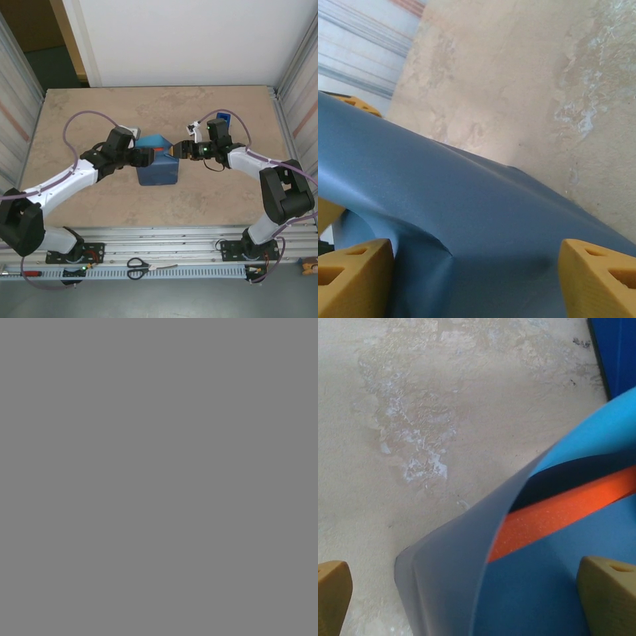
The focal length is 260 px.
<question>What depth would a depth sensor at the camera report for the blue tape dispenser at (628, 351)? Measure in m. Just the number.</question>
<answer>0.326</answer>
<question>From this vantage point, how far off is the box at (568, 510)? Measure in m. Just the number.</question>
<answer>0.103</answer>
<question>Find the depth of the point at (601, 572). Measure in m. Just the number.</question>
<answer>0.082</answer>
<question>Compute the norm of the vector from the box at (568, 510) to the point at (575, 625). Measure in m. Just the number.</question>
<answer>0.042</answer>
